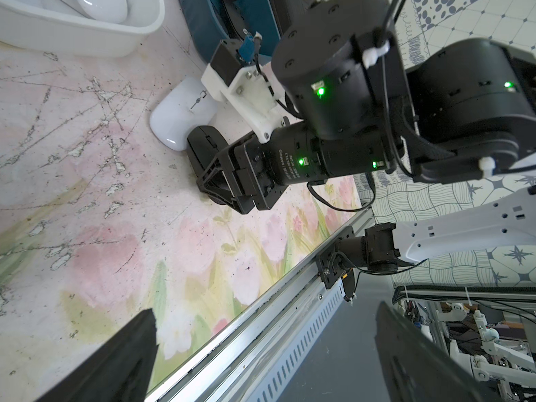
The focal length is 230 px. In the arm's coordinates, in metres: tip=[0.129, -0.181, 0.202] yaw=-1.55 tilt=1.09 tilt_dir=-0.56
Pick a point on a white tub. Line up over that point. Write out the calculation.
White tub: at (27, 25)
Going straight down, the gripper lands at: (120, 303)
Gap right in the image ≈ -0.116 m
Gap up in the image ≈ 0.188 m
Image right, in the arm's axes = (cos(yaw), sin(yaw)) = (cos(-1.55), sin(-1.55)) = (0.021, -1.000)
Image up, in the arm's axes = (-sin(yaw), cos(yaw)) = (1.000, 0.021)
Move = gap right × image right + gap up × image up = -0.116 × (0.021, -1.000) + 0.188 × (1.000, 0.021) = (0.186, 0.120) m
Target = tip + move = (0.129, -0.181) + (0.186, 0.120) = (0.315, -0.061) m
Distance to move = √(0.186² + 0.120²) = 0.221 m
Lined up to begin with (within 0.02 m)? 0.221 ≥ 0.02, so no
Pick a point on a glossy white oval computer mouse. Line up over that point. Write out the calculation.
Glossy white oval computer mouse: at (104, 5)
Going straight down, the gripper lands at: (120, 303)
Gap right in the image ≈ -0.078 m
Gap up in the image ≈ 0.272 m
Image right, in the arm's axes = (cos(yaw), sin(yaw)) = (cos(-1.55), sin(-1.55)) = (0.021, -1.000)
Image up, in the arm's axes = (-sin(yaw), cos(yaw)) = (1.000, 0.021)
Move = gap right × image right + gap up × image up = -0.078 × (0.021, -1.000) + 0.272 × (1.000, 0.021) = (0.270, 0.084) m
Target = tip + move = (0.129, -0.181) + (0.270, 0.084) = (0.399, -0.097) m
Distance to move = √(0.270² + 0.084²) = 0.283 m
Lined up to begin with (within 0.02 m)? 0.283 ≥ 0.02, so no
